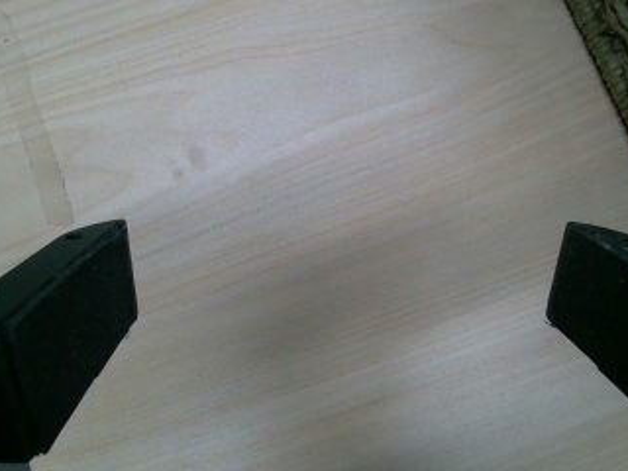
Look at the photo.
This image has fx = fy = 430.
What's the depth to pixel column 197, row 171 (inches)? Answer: About 5.9 inches
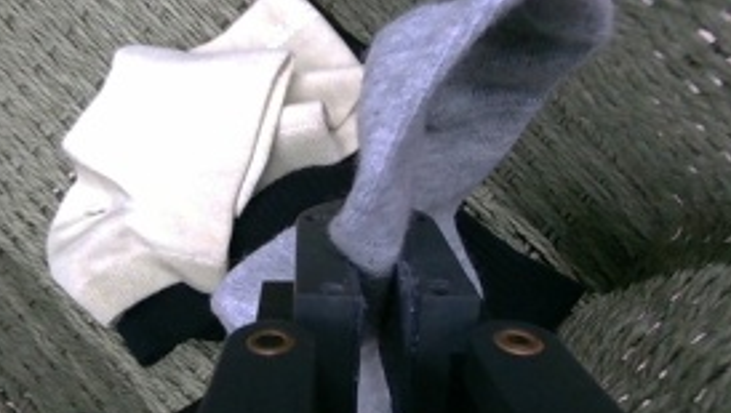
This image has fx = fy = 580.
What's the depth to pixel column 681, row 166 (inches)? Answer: About 7.9 inches
